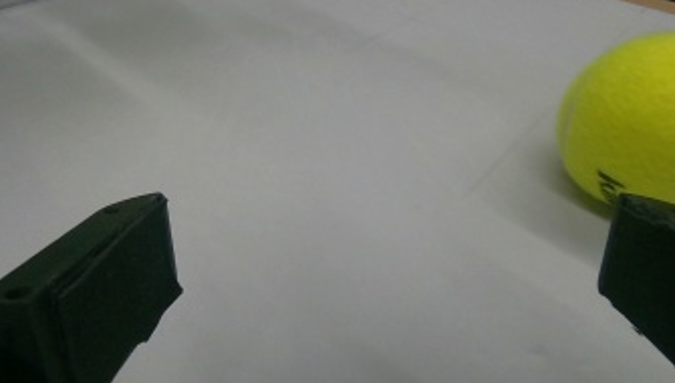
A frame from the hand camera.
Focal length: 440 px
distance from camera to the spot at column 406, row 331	0.136 metres.
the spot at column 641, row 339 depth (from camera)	0.135 metres.
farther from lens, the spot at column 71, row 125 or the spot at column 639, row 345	The spot at column 71, row 125.
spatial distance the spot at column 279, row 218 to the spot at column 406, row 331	0.064 metres.
